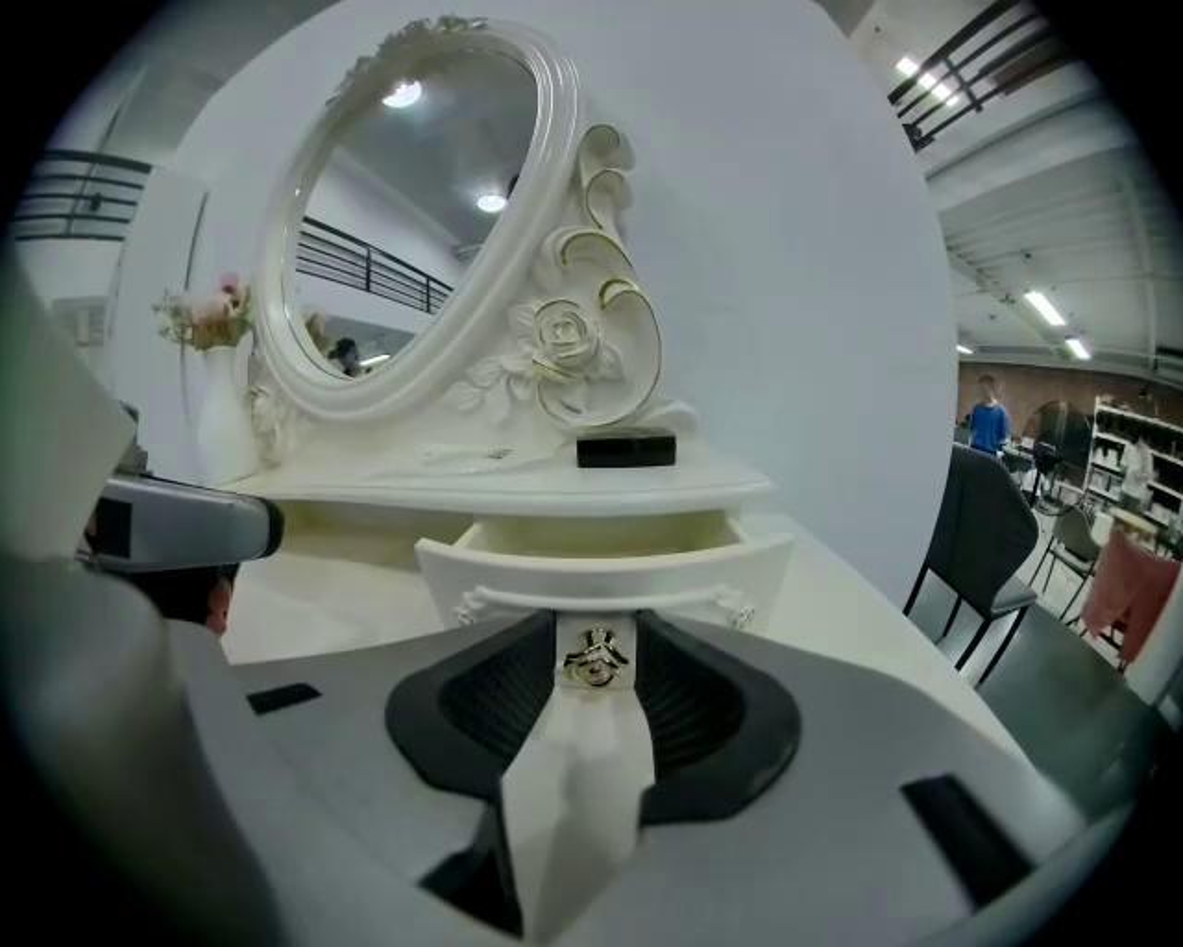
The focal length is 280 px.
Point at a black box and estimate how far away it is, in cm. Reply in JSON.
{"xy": [623, 448], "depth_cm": 17.1}
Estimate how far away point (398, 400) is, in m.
0.255
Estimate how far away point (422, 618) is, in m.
0.163
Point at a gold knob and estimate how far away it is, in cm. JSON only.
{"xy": [594, 657], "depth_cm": 10.7}
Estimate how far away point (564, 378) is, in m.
0.236
